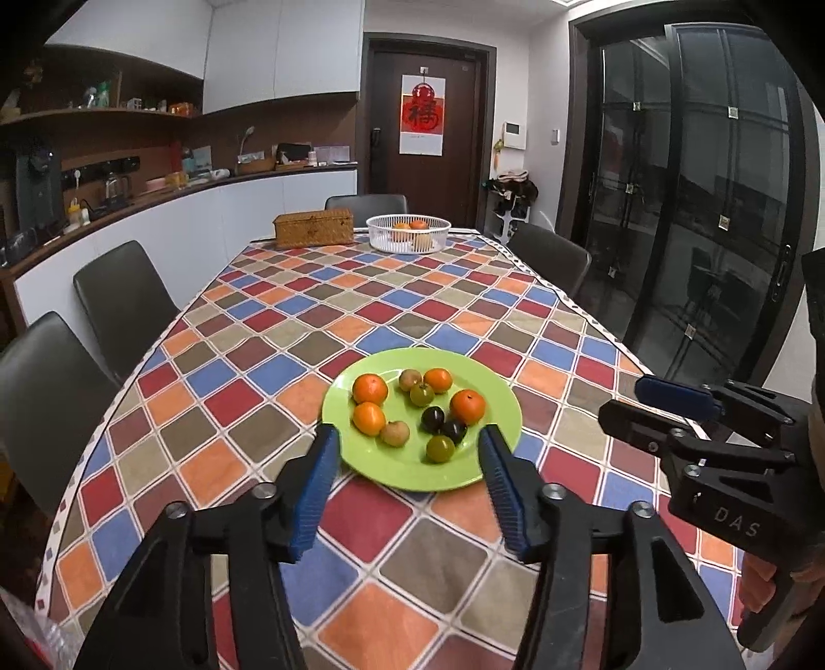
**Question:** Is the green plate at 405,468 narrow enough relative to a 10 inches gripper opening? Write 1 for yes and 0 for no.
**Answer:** 1

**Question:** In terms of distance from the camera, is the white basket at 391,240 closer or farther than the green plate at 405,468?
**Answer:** Farther.

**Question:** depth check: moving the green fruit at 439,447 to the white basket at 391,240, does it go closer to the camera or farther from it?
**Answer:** Farther.

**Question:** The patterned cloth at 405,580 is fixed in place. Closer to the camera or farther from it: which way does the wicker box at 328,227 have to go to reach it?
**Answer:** Closer.

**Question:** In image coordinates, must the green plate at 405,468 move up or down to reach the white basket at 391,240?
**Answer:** Up.

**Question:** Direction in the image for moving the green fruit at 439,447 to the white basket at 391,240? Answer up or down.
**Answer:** Up.

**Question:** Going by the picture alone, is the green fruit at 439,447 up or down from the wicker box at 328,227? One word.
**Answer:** Down.

